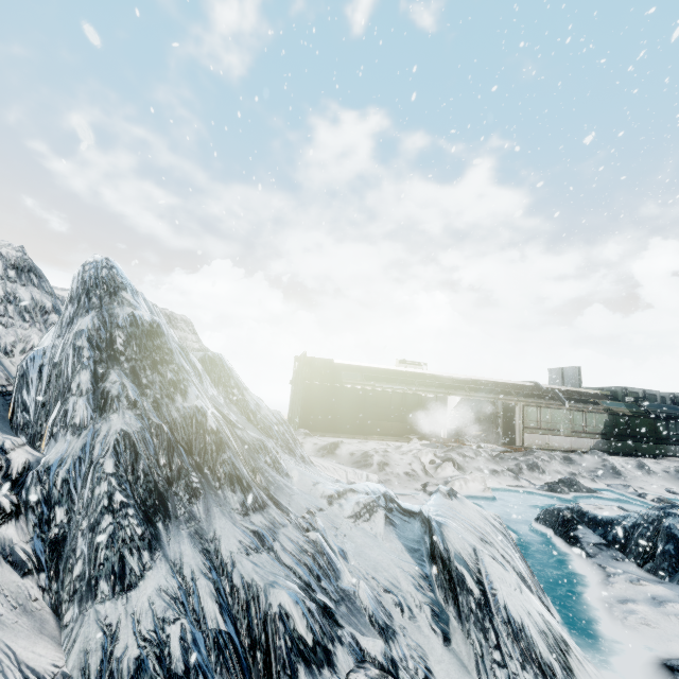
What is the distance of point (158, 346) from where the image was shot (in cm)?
576

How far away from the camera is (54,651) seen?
289 cm

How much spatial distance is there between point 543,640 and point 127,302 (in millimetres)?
7886

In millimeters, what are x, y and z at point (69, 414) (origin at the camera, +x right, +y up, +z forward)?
(-3734, -1034, 4695)

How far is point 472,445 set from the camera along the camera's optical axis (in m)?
20.3

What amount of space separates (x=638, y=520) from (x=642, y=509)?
7.65 m

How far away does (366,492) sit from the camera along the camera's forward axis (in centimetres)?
676

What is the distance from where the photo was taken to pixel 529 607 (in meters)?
4.22

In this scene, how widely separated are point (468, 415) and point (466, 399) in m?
1.92

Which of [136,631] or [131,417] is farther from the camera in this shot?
[131,417]

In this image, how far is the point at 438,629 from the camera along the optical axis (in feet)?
13.7

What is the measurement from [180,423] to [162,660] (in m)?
2.67

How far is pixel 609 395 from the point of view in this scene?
2730cm

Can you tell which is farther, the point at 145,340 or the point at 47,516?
the point at 145,340

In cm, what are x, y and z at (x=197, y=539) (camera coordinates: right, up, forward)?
(-160, -226, 384)

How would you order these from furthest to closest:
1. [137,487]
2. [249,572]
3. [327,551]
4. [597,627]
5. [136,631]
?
[597,627], [327,551], [137,487], [249,572], [136,631]

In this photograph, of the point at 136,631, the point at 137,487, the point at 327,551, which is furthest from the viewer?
the point at 327,551

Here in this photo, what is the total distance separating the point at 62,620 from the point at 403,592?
3800 mm

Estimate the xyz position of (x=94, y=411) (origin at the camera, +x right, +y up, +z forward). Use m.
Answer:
(-3.36, -0.98, 4.67)

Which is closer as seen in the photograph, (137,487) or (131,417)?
(137,487)

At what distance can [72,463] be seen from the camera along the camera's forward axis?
13.4ft

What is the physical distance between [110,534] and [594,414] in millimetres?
28227

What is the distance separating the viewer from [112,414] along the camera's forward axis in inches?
182
